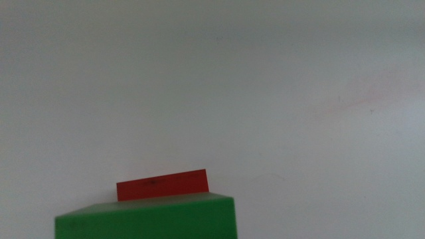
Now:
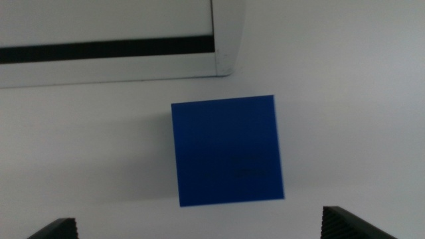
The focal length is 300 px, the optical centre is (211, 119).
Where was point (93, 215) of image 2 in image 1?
out of view
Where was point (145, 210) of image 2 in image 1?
out of view
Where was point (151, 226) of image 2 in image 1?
out of view
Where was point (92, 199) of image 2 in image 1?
out of view
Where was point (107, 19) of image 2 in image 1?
out of view
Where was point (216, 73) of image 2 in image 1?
out of view
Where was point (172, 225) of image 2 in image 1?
out of view
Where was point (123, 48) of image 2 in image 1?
out of view
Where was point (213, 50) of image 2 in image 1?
out of view
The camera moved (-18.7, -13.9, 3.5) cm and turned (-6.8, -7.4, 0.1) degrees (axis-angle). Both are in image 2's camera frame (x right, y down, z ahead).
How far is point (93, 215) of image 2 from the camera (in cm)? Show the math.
Match in image 1: out of view, so can't triangulate
Depth by eye ≈ 19.9 cm
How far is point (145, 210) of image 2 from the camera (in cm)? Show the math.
Match in image 1: out of view, so can't triangulate
Depth by eye ≈ 19.6 cm
